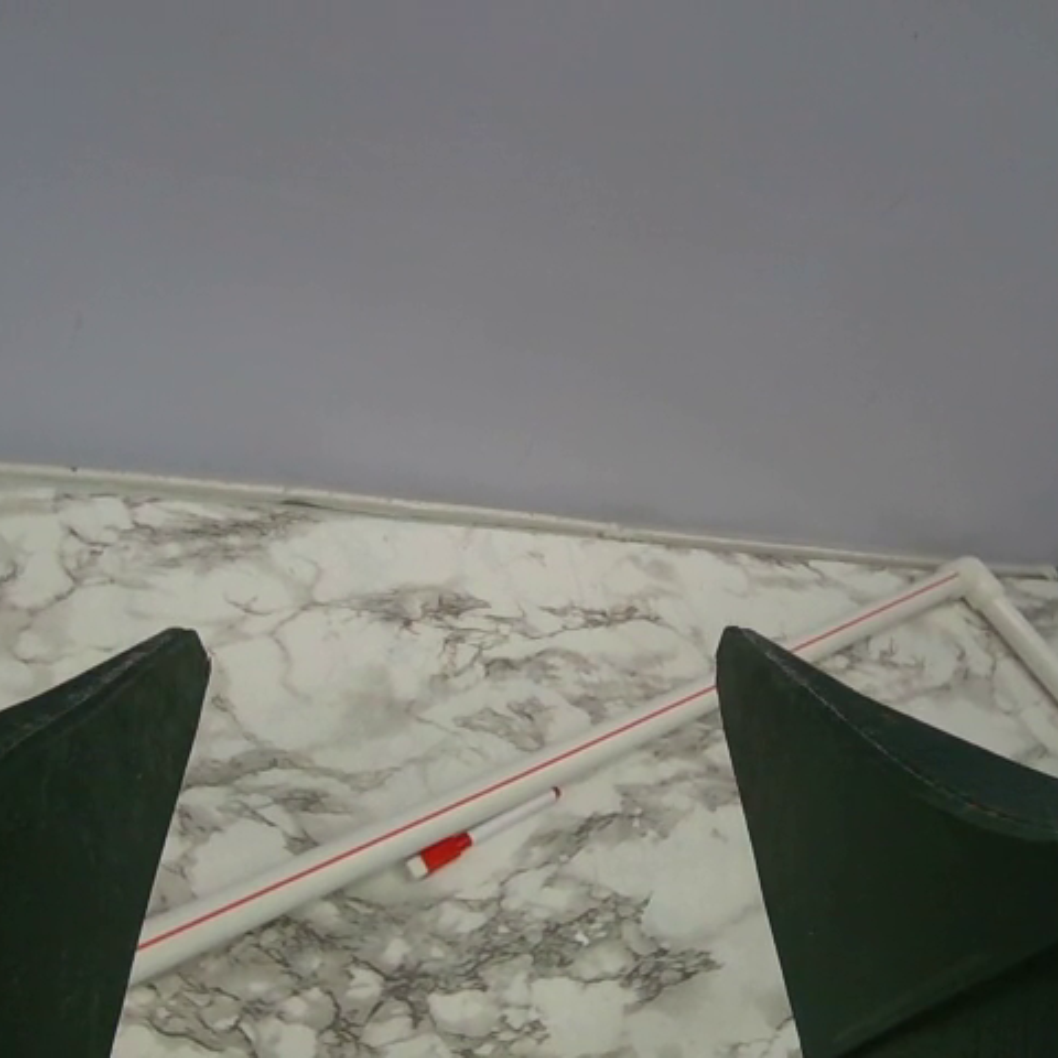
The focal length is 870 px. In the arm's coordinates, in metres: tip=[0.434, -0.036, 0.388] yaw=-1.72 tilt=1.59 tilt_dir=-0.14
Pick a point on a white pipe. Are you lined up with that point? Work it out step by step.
White pipe: pixel (214, 920)
Where the gripper would land, going straight down: (226, 1053)
Gap right in the picture ≈ -0.019 m
Gap up in the picture ≈ 0.052 m
Picture right, in the arm's axes = (cos(yaw), sin(yaw)) = (cos(-1.72), sin(-1.72)) = (-0.149, -0.989)
Picture up, in the arm's axes = (-sin(yaw), cos(yaw)) = (0.989, -0.149)
Move = gap right × picture right + gap up × picture up = -0.019 × (-0.149, -0.989) + 0.052 × (0.989, -0.149) = (0.054, 0.011) m
Goal = tip + move = (0.434, -0.036) + (0.054, 0.011) = (0.488, -0.025) m
Distance to move = √(0.054² + 0.011²) = 0.055 m
Lined up (within 0.02 m)? 0.055 ≥ 0.02, so no
